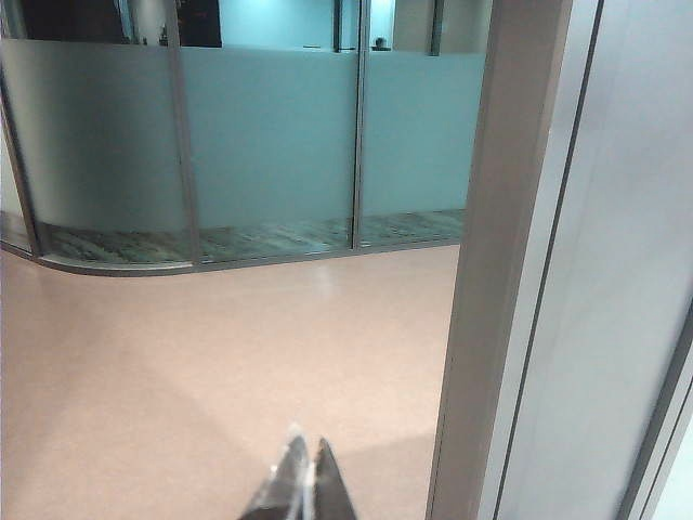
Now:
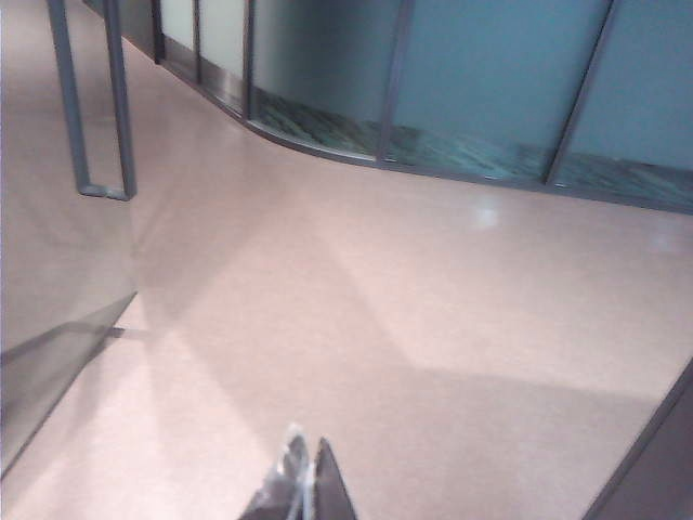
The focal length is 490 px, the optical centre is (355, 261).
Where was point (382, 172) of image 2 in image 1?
[203, 275]
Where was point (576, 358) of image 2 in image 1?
[412, 406]
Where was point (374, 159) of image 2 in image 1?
[191, 265]
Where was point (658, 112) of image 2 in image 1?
[422, 168]
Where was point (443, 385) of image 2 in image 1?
hidden
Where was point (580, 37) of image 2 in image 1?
[343, 123]
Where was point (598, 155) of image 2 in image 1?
[388, 212]
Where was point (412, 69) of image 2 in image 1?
[204, 176]
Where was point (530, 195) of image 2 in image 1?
[344, 259]
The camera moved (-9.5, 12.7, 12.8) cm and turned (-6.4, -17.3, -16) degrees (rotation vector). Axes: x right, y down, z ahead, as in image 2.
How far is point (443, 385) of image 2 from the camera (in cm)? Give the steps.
Same point in image 1: hidden, so can't triangulate
Depth: about 133.7 cm
